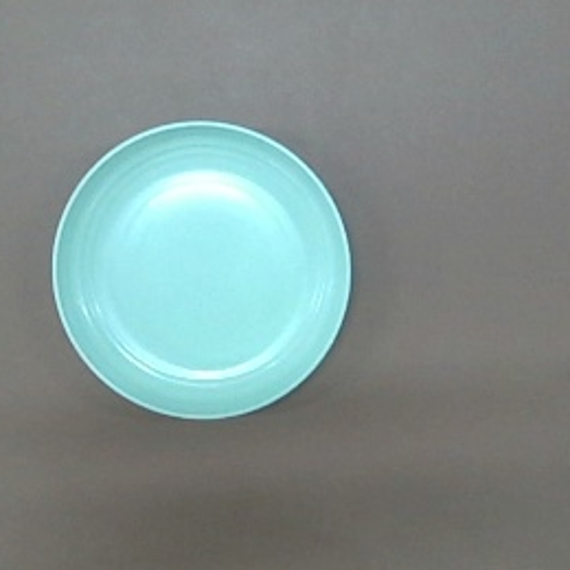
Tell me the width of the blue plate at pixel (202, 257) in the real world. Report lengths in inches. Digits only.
7.7

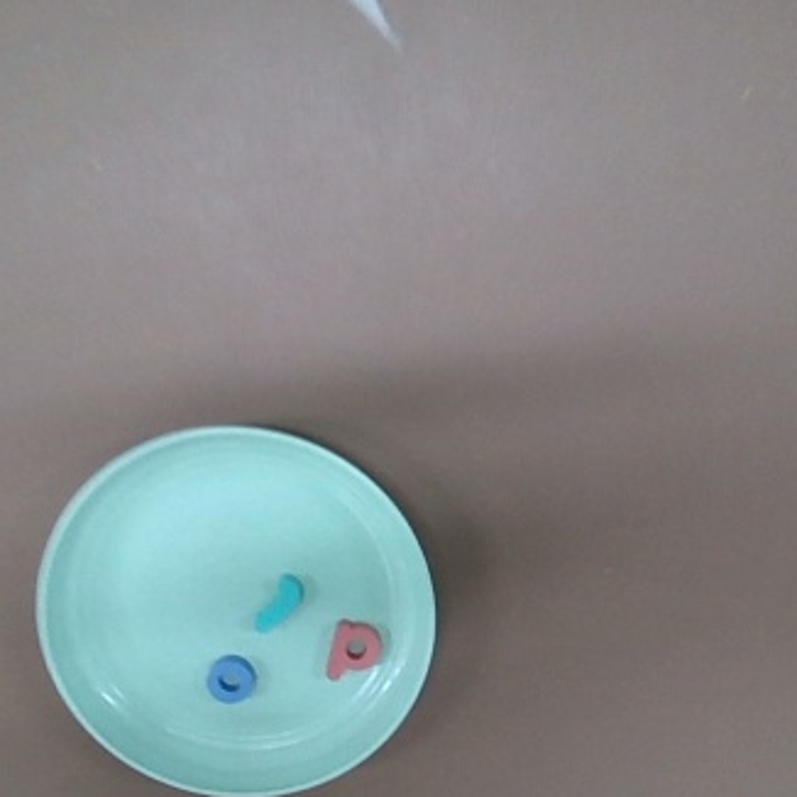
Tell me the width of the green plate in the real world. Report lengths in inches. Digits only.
7.7

